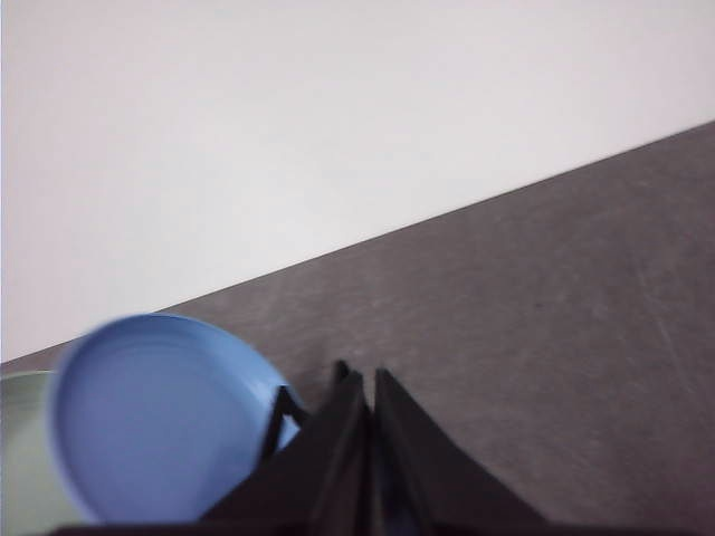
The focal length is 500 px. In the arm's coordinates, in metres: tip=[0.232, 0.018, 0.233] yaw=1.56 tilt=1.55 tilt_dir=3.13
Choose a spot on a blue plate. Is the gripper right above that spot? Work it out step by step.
Blue plate: at (158, 419)
Where the gripper would land: below the picture
Error right in the picture ~ -0.199 m
Error up in the picture ~ 0.188 m
Picture right, in the arm's axes = (cos(yaw), sin(yaw)) = (cos(1.56), sin(1.56)) = (0.011, 1.000)
Picture up, in the arm's axes = (-sin(yaw), cos(yaw)) = (-1.000, 0.011)
Move = error right * picture right + error up * picture up = -0.199 * (0.011, 1.000) + 0.188 * (-1.000, 0.011) = (-0.190, -0.197) m
Target = tip + move = (0.232, 0.018) + (-0.190, -0.197) = (0.042, -0.179) m
Length of the move = sqrt((-0.190)**2 + (-0.197)**2) = 0.274 m
Lined up (within 0.02 m)? 0.274 >= 0.02, so no
